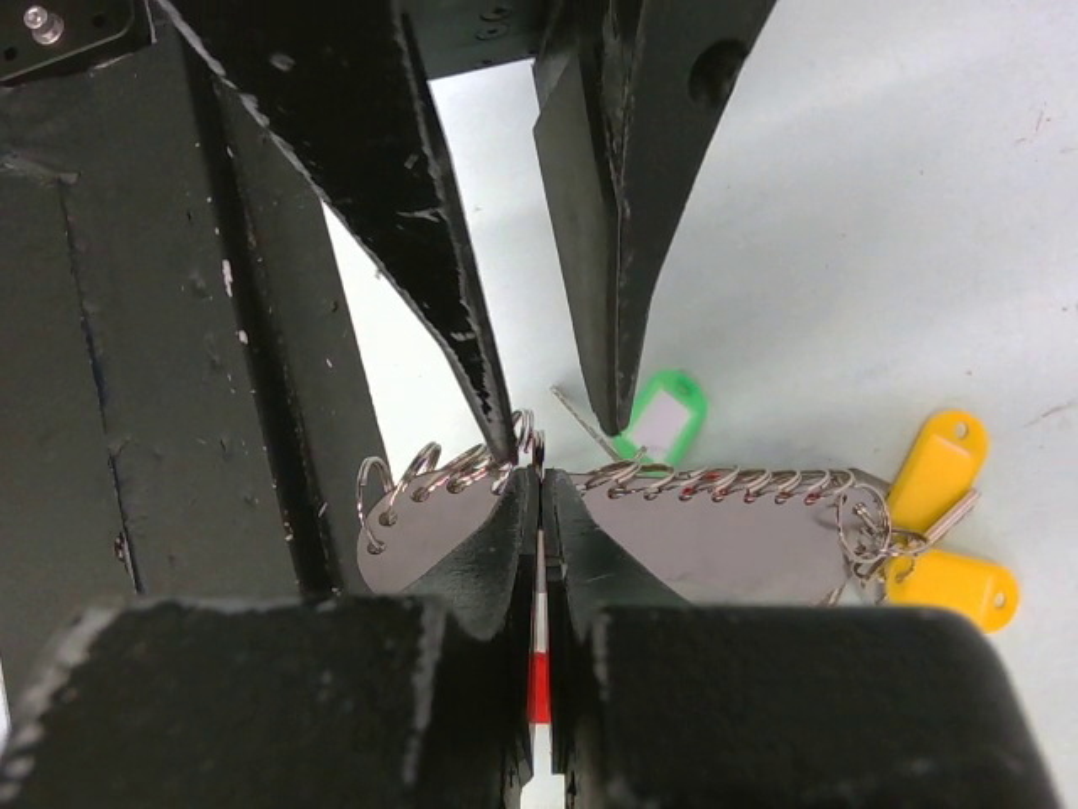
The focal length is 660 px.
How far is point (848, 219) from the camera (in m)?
0.23
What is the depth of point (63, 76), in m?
0.27
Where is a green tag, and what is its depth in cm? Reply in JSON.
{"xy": [671, 403], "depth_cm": 23.0}
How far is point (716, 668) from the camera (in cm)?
3.2
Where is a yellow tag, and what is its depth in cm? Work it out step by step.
Pixel: (979, 589)
Endpoints: (888, 566), (1017, 605)
Apparent size = sqrt((1017 - 888)^2 + (605 - 566)^2) = 135 px
True size: about 4.4 cm
Distance = focal length * true size / apparent size = 660 * 4.4 / 135 = 21.5 cm
